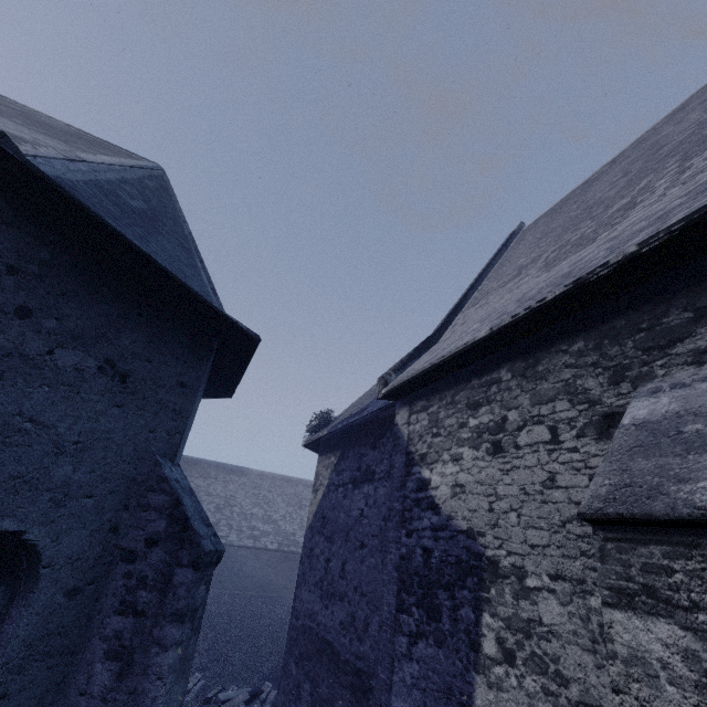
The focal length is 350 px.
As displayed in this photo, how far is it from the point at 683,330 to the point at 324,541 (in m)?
9.04

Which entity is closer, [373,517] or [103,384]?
[103,384]

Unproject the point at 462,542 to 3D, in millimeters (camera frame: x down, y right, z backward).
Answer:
(2288, 1314, -4270)

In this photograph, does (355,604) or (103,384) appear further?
(355,604)

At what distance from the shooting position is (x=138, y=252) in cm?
430

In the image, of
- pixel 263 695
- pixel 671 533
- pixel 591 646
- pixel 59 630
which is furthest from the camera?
pixel 263 695

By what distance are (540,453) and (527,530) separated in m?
0.78

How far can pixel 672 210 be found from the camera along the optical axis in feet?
10.4

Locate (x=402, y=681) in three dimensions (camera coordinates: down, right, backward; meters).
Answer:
(4.14, 0.62, -4.46)

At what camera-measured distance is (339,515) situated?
905 cm

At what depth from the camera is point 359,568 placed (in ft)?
24.5

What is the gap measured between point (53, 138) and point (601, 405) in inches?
329

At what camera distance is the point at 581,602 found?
115 inches

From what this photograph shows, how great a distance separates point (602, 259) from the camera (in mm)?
3379

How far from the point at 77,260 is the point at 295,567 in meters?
29.3

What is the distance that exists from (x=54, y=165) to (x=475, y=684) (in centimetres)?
759

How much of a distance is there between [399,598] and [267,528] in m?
27.2

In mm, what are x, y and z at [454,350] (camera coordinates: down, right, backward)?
(-38, 1401, -4898)

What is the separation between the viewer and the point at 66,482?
3.97 m

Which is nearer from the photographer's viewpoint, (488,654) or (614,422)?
(614,422)

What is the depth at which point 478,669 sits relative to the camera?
3.57m

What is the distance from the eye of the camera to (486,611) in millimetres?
3691

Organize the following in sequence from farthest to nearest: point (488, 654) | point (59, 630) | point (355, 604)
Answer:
point (355, 604) → point (59, 630) → point (488, 654)
